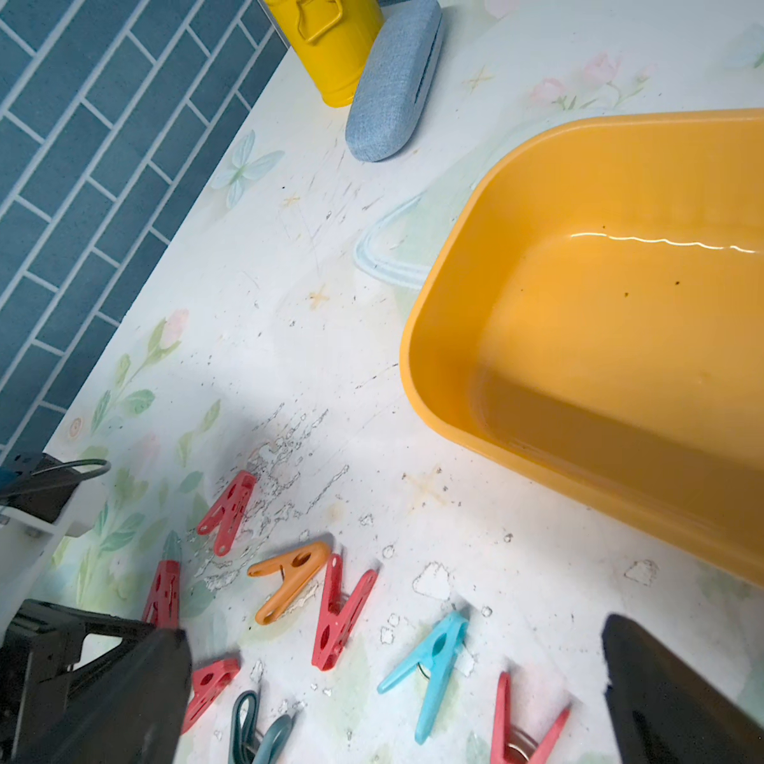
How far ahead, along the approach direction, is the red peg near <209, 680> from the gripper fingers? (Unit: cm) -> 10.5 cm
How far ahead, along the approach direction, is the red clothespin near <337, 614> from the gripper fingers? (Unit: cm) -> 10.7 cm
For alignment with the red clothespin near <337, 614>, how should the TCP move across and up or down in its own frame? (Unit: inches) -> left by 1.1 in, down by 5.0 in
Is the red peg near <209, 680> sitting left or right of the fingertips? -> left
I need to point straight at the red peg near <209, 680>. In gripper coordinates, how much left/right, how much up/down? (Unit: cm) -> left by 11.2 cm, down by 18.4 cm
